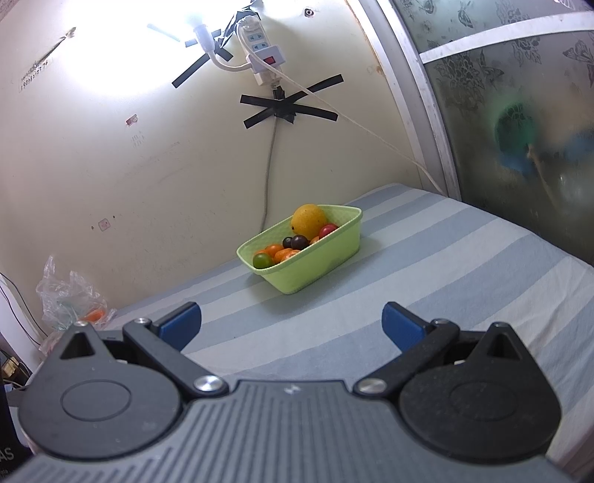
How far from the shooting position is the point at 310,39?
0.49m

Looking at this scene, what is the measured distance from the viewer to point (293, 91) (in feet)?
1.72

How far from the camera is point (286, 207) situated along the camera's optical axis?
61.2 cm

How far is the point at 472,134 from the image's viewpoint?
16.72 inches

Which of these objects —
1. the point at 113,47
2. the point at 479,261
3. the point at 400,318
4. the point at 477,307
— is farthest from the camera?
the point at 113,47

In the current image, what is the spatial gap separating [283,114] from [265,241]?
26.9 cm

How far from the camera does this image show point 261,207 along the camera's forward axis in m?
0.60

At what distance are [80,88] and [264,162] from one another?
513mm

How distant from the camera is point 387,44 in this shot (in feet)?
1.51

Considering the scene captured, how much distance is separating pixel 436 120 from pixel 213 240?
568 millimetres

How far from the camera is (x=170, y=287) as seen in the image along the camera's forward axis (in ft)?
2.12

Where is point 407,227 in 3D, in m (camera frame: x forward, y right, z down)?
(0.386, 0.174, -0.016)

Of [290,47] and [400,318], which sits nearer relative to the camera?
[400,318]

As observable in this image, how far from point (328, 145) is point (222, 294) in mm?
377

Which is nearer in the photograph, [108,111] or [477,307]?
[477,307]

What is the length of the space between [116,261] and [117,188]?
19.1 cm

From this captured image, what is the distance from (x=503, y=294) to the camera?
19.5 centimetres

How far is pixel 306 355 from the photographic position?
25.4 cm

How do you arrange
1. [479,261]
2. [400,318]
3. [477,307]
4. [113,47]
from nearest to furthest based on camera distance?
1. [400,318]
2. [477,307]
3. [479,261]
4. [113,47]

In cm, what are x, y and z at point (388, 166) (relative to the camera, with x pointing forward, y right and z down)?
(60.4, 23.0, -16.8)

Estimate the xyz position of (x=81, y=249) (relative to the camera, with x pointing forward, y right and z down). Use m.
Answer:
(0.582, -0.556, 0.030)

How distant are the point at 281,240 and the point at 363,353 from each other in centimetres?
30.2

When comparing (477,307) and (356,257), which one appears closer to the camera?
(477,307)
